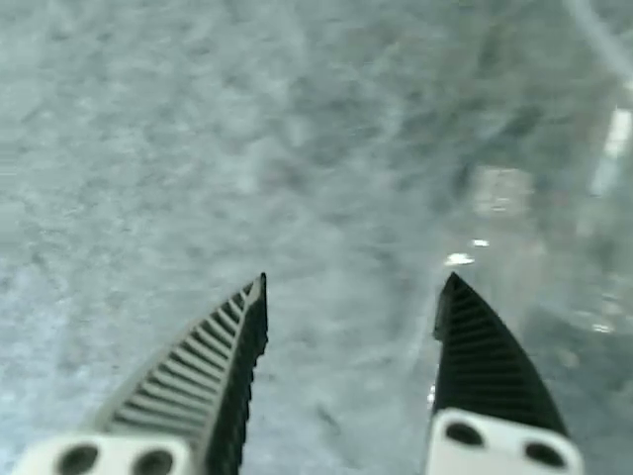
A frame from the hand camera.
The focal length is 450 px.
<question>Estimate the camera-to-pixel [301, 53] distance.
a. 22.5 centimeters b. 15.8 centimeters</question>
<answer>b</answer>
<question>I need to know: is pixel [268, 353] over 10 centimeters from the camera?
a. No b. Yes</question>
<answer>b</answer>
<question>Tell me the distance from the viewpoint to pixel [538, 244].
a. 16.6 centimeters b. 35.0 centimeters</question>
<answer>a</answer>
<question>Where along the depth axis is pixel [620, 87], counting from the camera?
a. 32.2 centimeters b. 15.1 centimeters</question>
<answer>b</answer>
